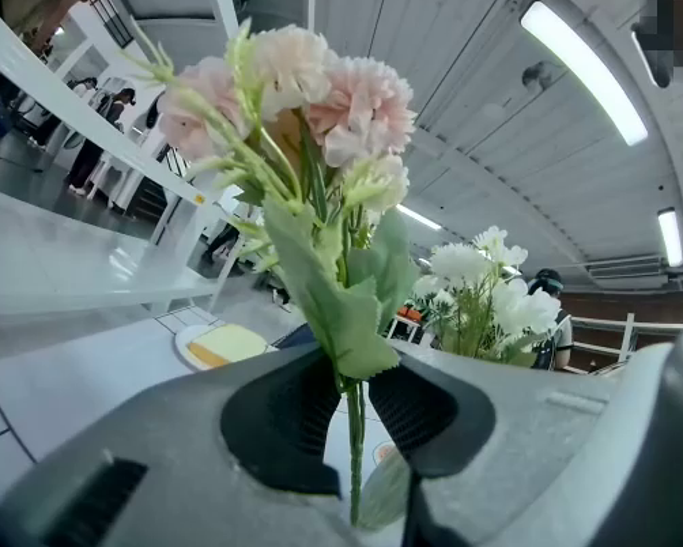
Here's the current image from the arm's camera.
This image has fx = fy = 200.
In terms of distance to the camera, between pixel (455, 212) and pixel (388, 59) the larger belongs to pixel (455, 212).
The camera is separated from pixel (446, 222) by 3.72m.
Between pixel (448, 240) and pixel (343, 407), the one closer to the camera is pixel (343, 407).
Between pixel (465, 191) and pixel (257, 342), the one lying at greater depth is pixel (465, 191).
Measured point to point, pixel (388, 59) and pixel (455, 212) are 2.77m apart.
Straight-line distance, pixel (446, 222) to pixel (448, 240): 0.37m.
Straight-line distance, pixel (343, 407) to pixel (465, 191): 3.22m.
